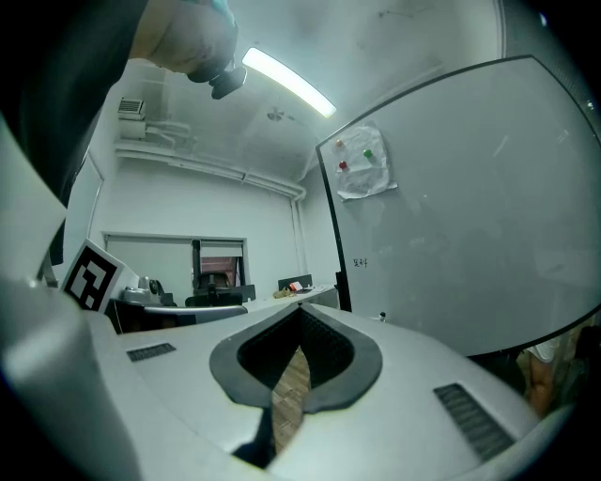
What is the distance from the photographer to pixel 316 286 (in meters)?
2.683

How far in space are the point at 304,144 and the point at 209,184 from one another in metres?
1.939

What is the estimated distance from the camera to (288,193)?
2951mm

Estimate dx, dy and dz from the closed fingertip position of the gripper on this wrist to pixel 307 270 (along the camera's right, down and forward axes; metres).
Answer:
(0.140, 0.639, 2.817)

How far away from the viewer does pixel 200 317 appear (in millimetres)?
98

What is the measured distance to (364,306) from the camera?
421 millimetres

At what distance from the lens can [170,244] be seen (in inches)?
63.52

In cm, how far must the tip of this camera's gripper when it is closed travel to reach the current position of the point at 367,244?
39.2

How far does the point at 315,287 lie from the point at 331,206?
2342mm

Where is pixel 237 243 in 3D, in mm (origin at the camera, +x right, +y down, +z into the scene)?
(-1103, 115, 2318)

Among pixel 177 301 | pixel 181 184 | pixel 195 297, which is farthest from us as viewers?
pixel 181 184

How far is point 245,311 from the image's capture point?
0.450ft

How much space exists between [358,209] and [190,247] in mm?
2299

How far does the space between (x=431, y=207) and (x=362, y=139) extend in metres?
0.338

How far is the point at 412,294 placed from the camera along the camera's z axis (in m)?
0.324

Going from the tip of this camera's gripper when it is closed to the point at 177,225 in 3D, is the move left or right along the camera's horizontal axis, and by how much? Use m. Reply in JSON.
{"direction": "left", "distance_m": 1.766}

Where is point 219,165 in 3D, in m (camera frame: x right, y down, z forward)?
(-1.296, -1.129, 1.926)

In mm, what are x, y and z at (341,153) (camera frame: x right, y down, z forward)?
(159, -330, 503)

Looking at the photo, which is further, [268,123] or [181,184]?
[268,123]

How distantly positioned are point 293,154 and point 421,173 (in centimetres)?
295.1

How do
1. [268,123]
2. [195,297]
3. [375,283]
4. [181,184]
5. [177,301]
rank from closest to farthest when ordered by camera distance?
[375,283] → [195,297] → [177,301] → [181,184] → [268,123]

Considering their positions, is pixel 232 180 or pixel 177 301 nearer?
pixel 177 301

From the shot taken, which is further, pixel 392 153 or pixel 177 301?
pixel 177 301

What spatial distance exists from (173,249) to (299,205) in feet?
8.380

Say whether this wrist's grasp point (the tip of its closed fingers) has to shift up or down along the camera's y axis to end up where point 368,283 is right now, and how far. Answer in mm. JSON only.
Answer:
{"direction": "down", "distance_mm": 95}

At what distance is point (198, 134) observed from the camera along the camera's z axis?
1.687 m

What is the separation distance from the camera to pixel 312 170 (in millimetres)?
3110
